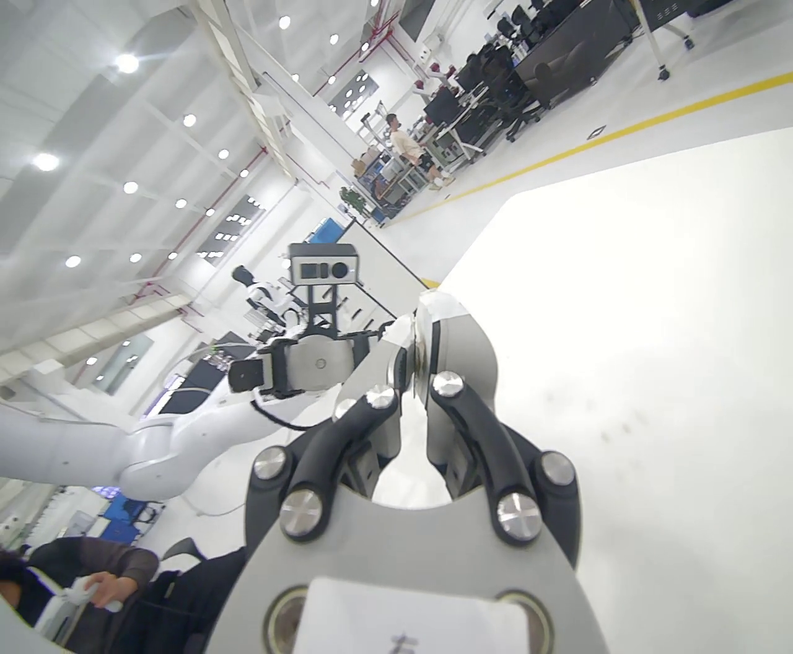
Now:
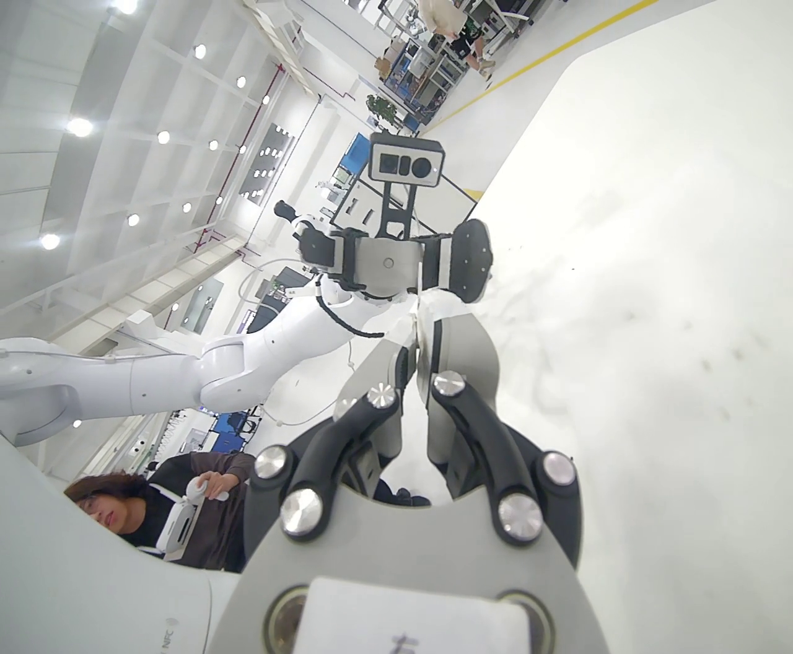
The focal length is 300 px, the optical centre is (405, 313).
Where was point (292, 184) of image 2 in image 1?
[254, 252]
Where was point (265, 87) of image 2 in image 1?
[246, 162]
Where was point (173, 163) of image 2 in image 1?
[134, 212]
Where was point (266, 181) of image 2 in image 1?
[227, 244]
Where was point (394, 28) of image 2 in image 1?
[372, 139]
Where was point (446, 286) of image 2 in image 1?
hidden
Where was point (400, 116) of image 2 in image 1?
[368, 208]
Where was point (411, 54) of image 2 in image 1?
[384, 161]
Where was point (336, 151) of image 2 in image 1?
[304, 228]
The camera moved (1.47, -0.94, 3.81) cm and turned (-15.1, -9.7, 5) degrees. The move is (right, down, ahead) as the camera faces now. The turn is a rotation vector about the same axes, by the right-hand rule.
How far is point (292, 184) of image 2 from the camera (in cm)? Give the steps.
In image 1: (254, 252)
Lens distortion: small
With the camera's turn undone = (254, 252) rotated by (15.1, 9.7, -5) degrees = (295, 183)
Parallax in x = 295 - 292 = 3 px, too small to triangulate
Depth by eye ≈ 554.3 cm
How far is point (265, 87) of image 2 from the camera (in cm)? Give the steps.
In image 1: (246, 162)
Lens distortion: too large to triangulate
Depth by eye ≈ 502.9 cm
